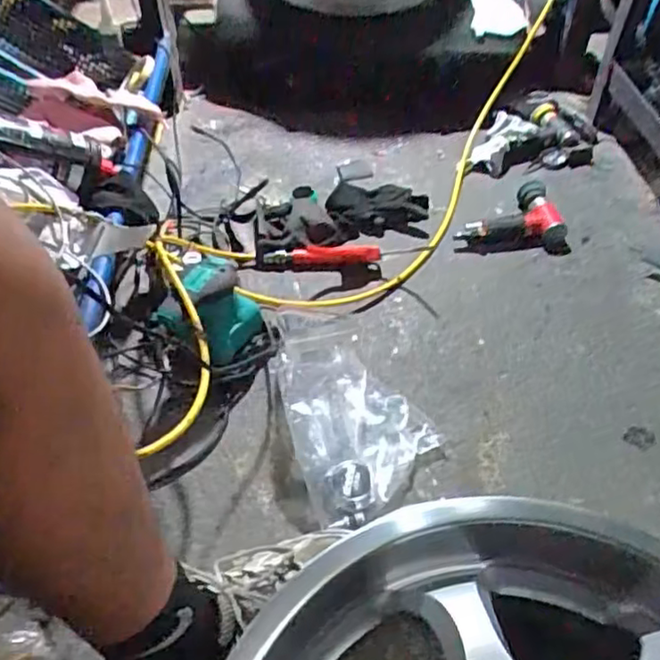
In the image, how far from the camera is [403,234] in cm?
108.7

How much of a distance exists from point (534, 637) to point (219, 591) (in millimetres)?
275

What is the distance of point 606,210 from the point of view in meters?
1.13

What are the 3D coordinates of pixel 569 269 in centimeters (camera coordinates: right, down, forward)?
(38.1, -9.6, 104.1)

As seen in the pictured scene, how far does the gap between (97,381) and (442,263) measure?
0.74 m

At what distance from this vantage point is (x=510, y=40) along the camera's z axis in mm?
1243

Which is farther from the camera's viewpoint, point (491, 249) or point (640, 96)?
point (640, 96)

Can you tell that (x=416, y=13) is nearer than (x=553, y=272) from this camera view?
No

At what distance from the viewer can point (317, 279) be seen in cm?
102.7

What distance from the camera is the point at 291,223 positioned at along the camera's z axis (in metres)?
1.06

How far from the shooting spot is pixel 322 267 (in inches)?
40.60

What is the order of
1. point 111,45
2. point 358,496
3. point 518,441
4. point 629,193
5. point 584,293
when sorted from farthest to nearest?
point 111,45 → point 629,193 → point 584,293 → point 518,441 → point 358,496

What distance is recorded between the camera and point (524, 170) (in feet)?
3.99

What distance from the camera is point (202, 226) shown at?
1.08 m

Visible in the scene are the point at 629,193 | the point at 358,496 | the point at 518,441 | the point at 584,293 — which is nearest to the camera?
the point at 358,496

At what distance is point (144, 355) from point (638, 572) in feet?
2.08

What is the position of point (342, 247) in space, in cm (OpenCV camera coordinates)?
(1.9, -13.0, 103.4)

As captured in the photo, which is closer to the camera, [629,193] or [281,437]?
[281,437]

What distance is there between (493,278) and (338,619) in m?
0.65

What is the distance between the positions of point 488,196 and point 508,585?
2.440ft

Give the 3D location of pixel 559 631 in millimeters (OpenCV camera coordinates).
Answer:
(196, 258, 560)

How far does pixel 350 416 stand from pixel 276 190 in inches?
19.55

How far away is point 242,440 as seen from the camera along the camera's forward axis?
824 mm
